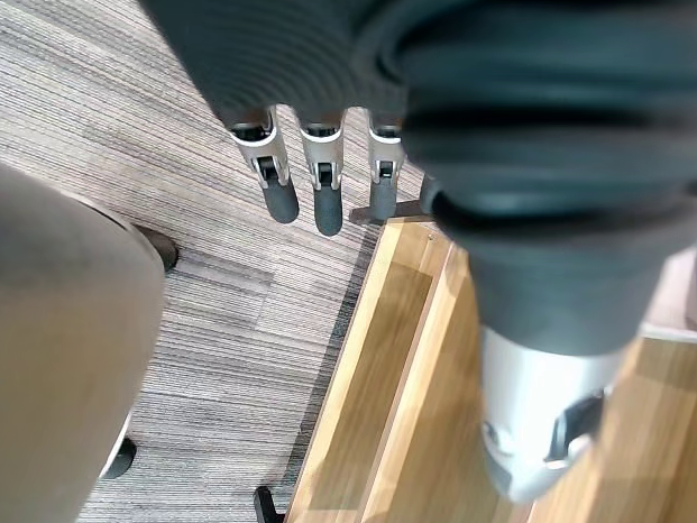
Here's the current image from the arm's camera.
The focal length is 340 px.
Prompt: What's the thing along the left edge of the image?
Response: a smooth, rounded grey-beige object, partly cut off

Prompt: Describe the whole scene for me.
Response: A robotic hand with a dark ribbed body and silver finger segments fills the top and right of the view, with the nearest part blurred. Below it is a light wooden structure with raised edges, standing out against a grey streaked floor. A smooth grey-beige object with dark, rounded parts beside it takes up the left side.

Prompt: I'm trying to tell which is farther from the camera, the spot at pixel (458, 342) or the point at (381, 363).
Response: the point at (381, 363)

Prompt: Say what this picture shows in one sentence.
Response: A wrist-camera view of a dark robotic hand with metal-jointed fingers above a light wooden structure and a grey streaked floor.

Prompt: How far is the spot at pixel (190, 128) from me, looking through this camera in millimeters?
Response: 497 millimetres

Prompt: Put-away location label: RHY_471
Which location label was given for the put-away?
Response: RHY_471

